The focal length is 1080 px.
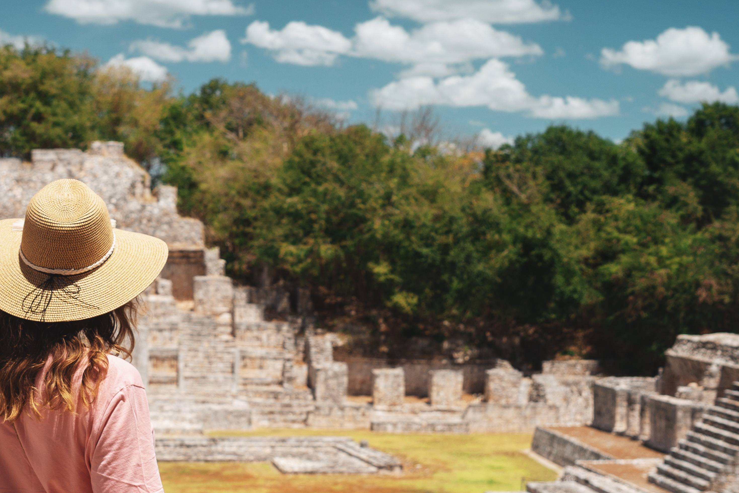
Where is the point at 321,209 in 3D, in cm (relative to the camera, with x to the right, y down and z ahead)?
(-130, -97, 2899)

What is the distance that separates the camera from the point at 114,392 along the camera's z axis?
1996mm

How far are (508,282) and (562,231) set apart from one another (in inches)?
70.9

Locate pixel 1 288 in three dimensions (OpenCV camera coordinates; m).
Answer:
(-0.73, 0.08, 2.08)

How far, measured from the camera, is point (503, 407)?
21.0m

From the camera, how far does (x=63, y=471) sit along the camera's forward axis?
2017 millimetres

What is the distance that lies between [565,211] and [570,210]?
0.49 m

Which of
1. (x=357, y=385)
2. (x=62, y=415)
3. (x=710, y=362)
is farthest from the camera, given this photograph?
(x=357, y=385)

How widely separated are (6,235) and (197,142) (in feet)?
124

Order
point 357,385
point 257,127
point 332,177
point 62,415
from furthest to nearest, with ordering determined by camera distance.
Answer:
point 257,127 → point 332,177 → point 357,385 → point 62,415

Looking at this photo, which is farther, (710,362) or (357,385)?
(357,385)

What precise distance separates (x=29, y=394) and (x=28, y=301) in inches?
7.5

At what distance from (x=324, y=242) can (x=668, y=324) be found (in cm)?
866

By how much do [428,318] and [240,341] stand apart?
17.6 ft

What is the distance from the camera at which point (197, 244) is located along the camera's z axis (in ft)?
92.9

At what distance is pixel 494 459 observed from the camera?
713 inches

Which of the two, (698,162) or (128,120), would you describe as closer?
(698,162)

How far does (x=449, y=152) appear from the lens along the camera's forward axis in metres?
43.9

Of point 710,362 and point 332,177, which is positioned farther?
point 332,177

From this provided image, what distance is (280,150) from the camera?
3712 centimetres

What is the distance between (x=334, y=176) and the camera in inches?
1174

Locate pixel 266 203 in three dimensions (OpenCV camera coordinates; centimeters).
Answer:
(-294, -120, 3091)

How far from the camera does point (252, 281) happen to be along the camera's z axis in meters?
34.1
